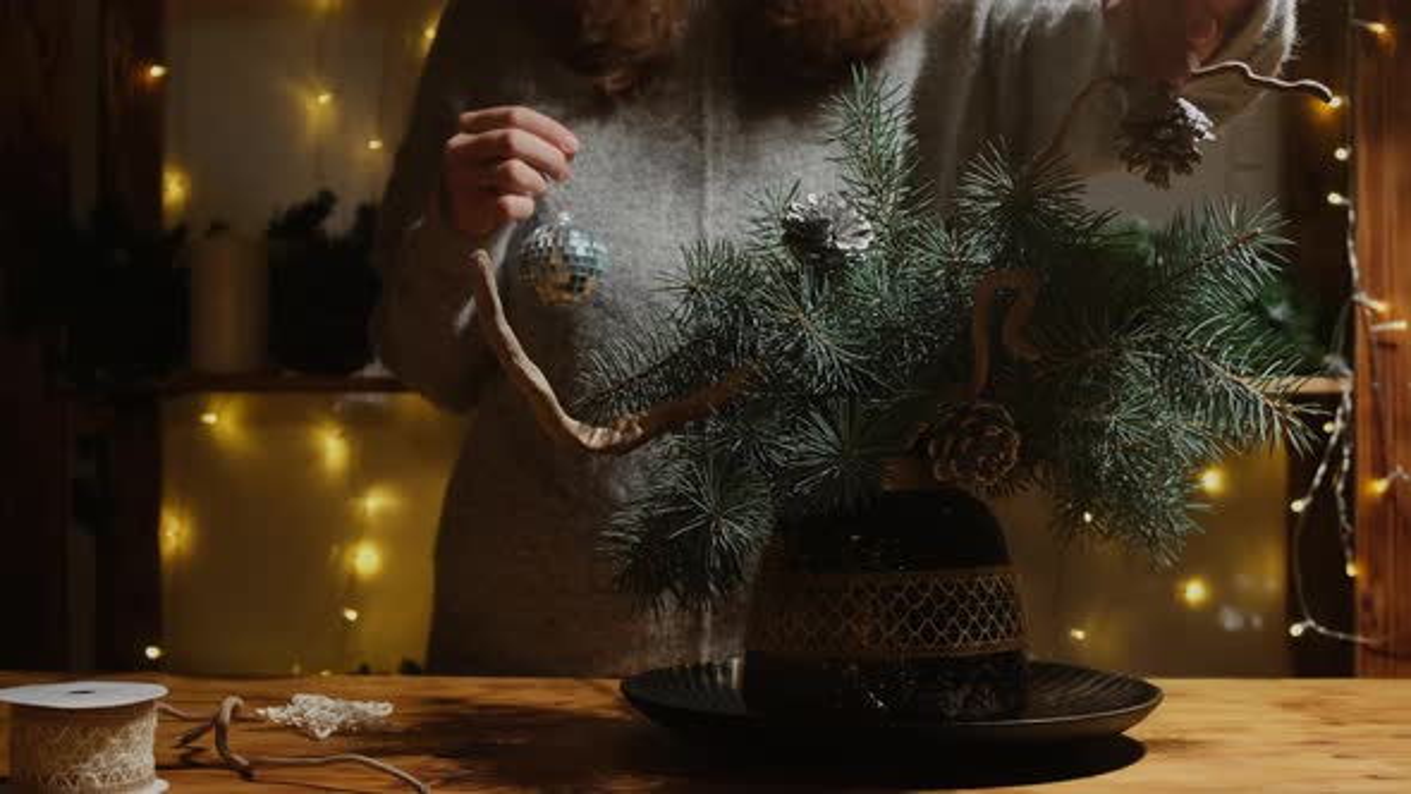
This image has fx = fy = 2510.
<question>What's the range from the camera to the pine cone at (1163, 137)? Report lengths in m. Reply in plain English.</question>
<answer>That's 1.6 metres.</answer>
<question>The black plate at (1039, 723): how long? Report lengths in m. Reply in plain English.</question>
<answer>It measures roughly 0.3 metres.</answer>
<question>How far into the scene is the evergreen arrangement at (943, 355), counting from the camera? Report lengths in m. Reply in plain English.</question>
<answer>Approximately 1.6 metres.</answer>
